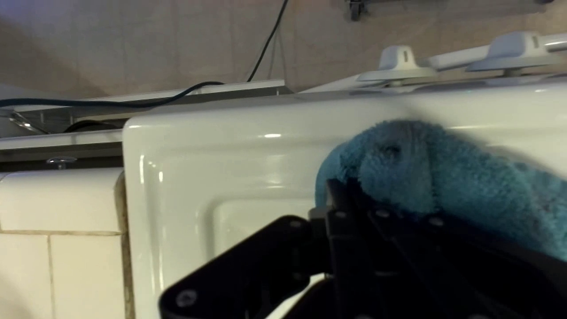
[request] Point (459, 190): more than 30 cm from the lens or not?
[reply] no
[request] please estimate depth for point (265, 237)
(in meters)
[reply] 0.112
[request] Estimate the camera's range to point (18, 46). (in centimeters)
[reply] 141.7
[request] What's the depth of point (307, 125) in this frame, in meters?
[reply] 0.178
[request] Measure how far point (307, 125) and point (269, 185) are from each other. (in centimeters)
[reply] 4.2
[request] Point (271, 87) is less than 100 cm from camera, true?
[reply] yes
